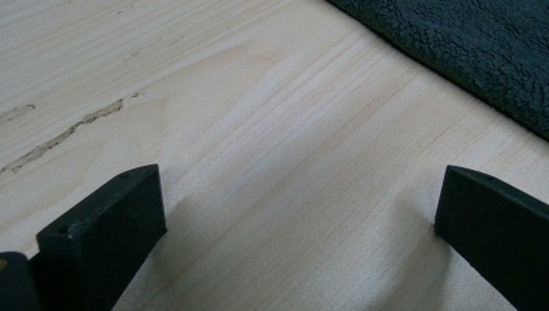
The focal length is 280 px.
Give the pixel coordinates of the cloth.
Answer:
(473, 52)

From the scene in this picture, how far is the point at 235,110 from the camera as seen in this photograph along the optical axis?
0.119 meters

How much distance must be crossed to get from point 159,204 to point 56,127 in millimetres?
70

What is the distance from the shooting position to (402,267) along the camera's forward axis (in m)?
0.092

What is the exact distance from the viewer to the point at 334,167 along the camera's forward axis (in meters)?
0.108

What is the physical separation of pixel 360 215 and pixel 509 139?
72 mm

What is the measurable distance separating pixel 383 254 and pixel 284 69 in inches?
3.45

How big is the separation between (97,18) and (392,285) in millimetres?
182

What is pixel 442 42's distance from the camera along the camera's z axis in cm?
13.0

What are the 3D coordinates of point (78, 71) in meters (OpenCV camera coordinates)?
(-0.091, -0.039, 0.129)

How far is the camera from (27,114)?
11.8 centimetres

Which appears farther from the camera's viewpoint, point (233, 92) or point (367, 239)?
point (233, 92)

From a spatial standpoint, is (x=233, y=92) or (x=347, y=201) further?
(x=233, y=92)

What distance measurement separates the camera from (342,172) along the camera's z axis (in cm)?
10.7

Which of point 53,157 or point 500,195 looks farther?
point 53,157

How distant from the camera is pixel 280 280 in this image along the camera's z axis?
3.54 inches

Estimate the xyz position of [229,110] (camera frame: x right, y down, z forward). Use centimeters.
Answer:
(-1.9, -1.9, 11.9)

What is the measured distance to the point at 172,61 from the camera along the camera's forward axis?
132 millimetres
